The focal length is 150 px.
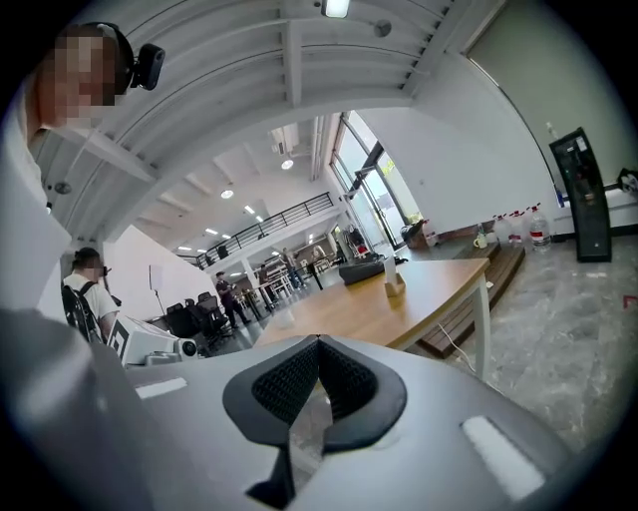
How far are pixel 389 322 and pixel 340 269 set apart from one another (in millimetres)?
681

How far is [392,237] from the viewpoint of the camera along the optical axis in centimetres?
375.3

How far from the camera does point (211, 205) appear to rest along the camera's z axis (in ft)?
18.16

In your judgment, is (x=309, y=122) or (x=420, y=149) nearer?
(x=420, y=149)

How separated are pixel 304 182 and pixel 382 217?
13.975 feet

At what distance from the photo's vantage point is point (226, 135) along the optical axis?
1.21 meters

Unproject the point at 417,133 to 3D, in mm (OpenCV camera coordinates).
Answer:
(1692, -2159, 1860)

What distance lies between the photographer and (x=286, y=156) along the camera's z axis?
5.41 metres

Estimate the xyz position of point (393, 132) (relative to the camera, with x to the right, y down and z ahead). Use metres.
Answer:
(1.467, -2.492, 2.265)

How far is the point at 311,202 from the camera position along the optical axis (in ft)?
21.11

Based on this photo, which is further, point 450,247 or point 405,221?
point 405,221

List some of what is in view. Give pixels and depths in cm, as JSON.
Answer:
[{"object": "card", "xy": [388, 266], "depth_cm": 53.9}, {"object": "wooden table", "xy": [381, 313], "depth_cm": 46.7}]

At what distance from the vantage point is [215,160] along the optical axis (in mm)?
4112

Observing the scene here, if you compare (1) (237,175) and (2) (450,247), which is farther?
(1) (237,175)

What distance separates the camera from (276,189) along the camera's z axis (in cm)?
614.9

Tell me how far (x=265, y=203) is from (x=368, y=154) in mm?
4471

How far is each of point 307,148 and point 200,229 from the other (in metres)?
5.71

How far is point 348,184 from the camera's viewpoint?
18.906 feet
